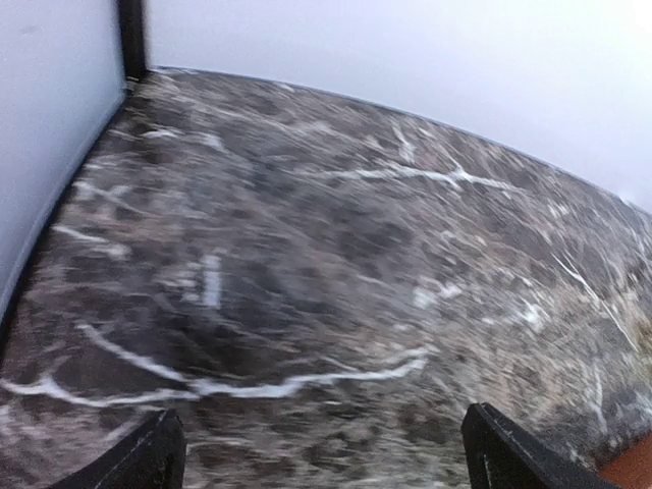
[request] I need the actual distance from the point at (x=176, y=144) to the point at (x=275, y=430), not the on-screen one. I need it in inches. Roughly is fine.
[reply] 9
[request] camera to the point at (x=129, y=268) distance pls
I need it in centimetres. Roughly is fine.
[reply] 21
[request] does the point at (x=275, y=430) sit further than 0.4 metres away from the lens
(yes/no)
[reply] no
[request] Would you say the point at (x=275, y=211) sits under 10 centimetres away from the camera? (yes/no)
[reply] no
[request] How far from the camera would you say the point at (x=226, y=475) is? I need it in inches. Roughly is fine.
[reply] 6
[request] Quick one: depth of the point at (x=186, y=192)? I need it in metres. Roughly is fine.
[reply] 0.25
